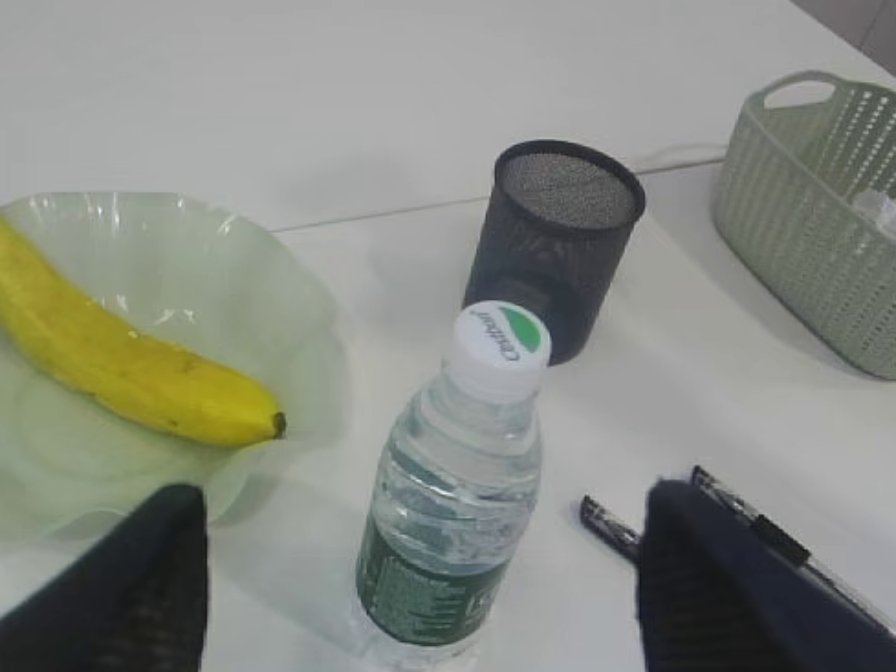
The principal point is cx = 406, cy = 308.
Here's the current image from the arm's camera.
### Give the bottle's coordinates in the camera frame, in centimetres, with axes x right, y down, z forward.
(1.5, 6.5, 30.4)

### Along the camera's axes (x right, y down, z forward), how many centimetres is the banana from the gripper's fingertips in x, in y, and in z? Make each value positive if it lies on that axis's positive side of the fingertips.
(-12.5, 0.1, 30.3)

